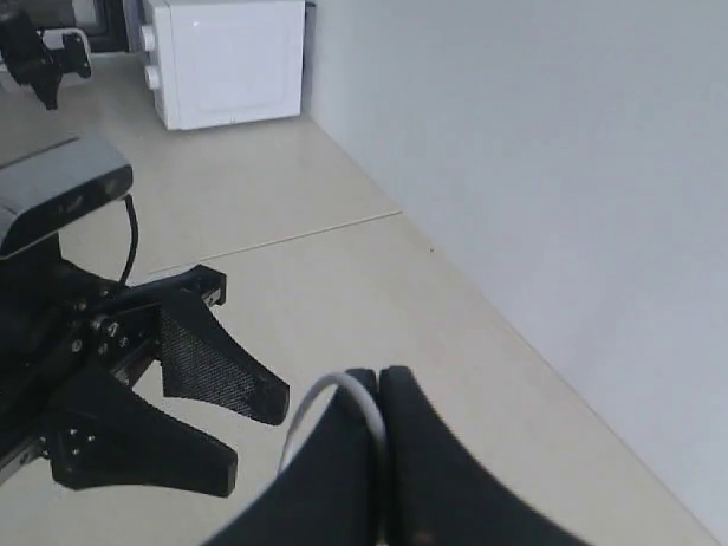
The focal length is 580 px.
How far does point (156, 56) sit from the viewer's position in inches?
43.45

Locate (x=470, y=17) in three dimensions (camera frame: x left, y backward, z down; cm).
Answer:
(-14.6, -78.4, -34.9)

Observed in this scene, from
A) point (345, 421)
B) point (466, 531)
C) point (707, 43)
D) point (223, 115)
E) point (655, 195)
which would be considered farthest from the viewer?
point (223, 115)

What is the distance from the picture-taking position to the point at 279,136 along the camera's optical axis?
124.2 cm

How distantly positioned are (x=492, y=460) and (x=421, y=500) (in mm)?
697

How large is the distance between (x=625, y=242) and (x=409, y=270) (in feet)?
1.232

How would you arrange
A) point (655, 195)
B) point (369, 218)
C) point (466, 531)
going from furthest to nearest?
point (369, 218) > point (655, 195) > point (466, 531)

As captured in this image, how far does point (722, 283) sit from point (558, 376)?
298 millimetres

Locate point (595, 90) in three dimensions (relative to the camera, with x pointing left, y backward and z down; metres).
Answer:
(-0.257, -0.644, -0.204)

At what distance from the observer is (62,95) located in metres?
1.281

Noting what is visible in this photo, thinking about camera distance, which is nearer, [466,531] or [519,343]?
[466,531]

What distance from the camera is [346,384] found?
107 mm

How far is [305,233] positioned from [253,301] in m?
0.185

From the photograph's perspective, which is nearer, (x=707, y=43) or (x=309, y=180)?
(x=707, y=43)

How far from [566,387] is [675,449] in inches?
6.28

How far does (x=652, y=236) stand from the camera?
0.634 metres

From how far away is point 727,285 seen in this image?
0.575 m

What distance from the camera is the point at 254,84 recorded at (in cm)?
121.5

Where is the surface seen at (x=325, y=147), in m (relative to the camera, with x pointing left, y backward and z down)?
(0.082, -1.228, -0.268)

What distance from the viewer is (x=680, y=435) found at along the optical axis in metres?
0.679

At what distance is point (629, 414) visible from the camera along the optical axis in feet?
2.421

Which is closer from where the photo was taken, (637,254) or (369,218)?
(637,254)

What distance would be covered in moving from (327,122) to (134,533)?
89.0cm
